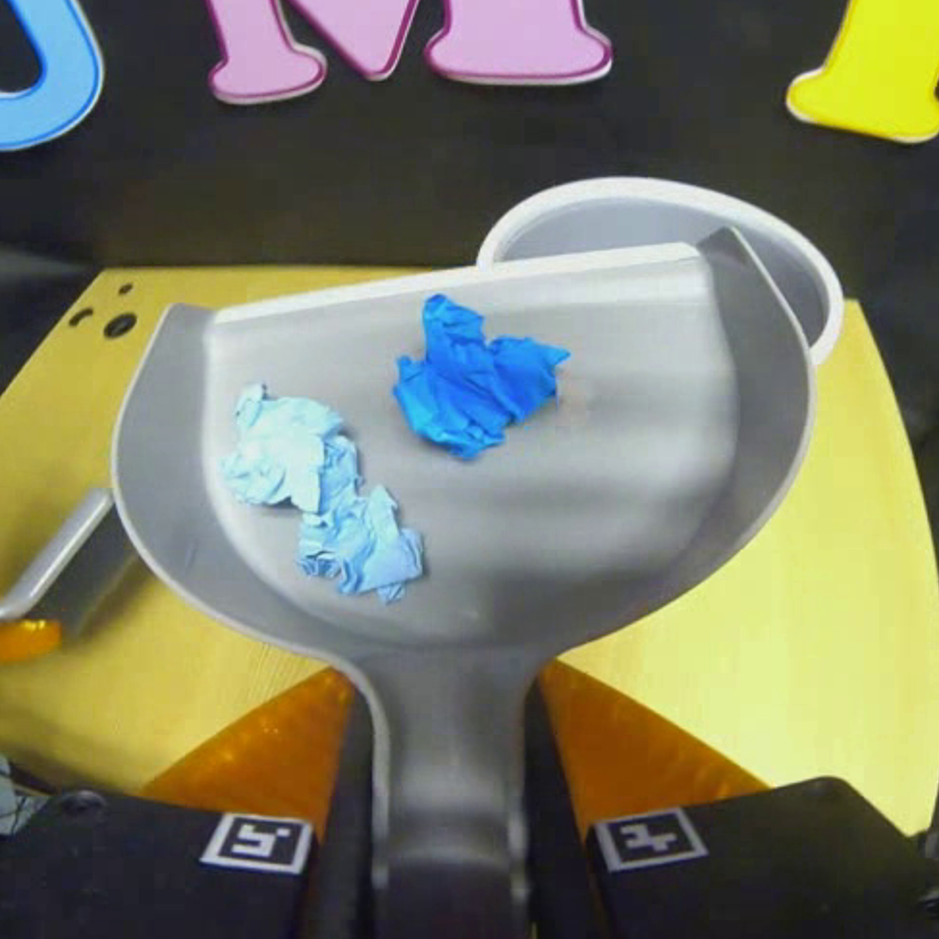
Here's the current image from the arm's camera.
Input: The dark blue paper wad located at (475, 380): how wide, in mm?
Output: 45 mm.
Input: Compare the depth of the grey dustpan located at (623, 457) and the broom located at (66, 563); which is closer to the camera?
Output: The grey dustpan.
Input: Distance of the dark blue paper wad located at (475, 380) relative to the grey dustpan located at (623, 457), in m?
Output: 0.052 m.
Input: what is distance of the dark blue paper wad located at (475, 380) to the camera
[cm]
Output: 18.7 cm.
